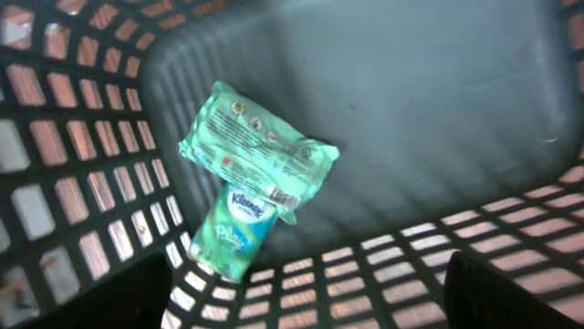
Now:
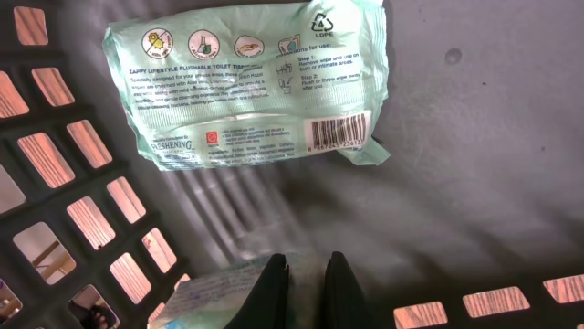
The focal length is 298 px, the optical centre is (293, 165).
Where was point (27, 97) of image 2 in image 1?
[124, 102]
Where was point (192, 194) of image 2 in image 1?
[198, 178]
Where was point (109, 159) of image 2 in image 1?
[154, 147]
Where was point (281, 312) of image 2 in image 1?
on the gripper
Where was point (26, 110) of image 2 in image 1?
[123, 108]
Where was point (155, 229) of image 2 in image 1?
[172, 197]
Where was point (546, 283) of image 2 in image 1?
[401, 231]
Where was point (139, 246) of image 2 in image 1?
[164, 202]
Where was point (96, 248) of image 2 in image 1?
[145, 192]
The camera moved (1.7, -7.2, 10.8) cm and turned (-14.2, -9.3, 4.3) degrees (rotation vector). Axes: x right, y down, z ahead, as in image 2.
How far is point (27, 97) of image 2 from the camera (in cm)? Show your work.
In image 1: (124, 102)
Lens distortion: small
Corrected for the turn = (124, 102) rotated by (14.2, 9.3, -4.3) degrees = (166, 39)
Shift in x = 166 - 27 = 139 px
Pixels from centre = 166 - 293 = -127 px
Depth = (focal length × move right - pixels from centre × move ahead) / shift = (298 × 1.7 - (-127) × 10.8) / 139 = (506.6 - (-1371.6)) / 139 = 1878.2 / 139 = 13.5 cm
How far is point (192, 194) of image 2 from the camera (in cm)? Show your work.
In image 1: (198, 178)
Lens distortion: small
Corrected for the turn = (198, 178) rotated by (14.2, 9.3, -4.3) degrees = (247, 109)
Shift in y = 109 - 194 = -85 px
Pixels from centre = 109 - 165 = -56 px
Depth = (focal length × move down - pixels from centre × move ahead) / shift = (298 × (-7.2) - (-56) × 10.8) / (-85) = (-2145.6 - (-604.8)) / (-85) = -1540.8 / (-85) = 18.1 cm
